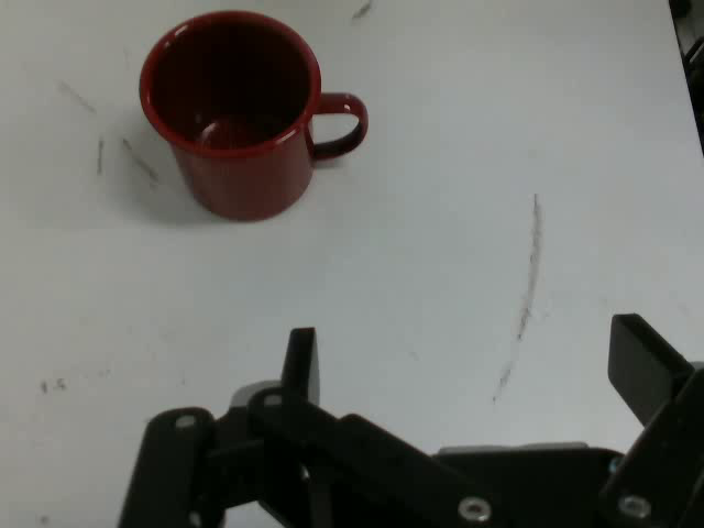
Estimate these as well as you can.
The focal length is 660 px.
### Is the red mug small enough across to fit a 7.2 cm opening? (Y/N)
N

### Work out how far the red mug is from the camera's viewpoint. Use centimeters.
46.6 cm

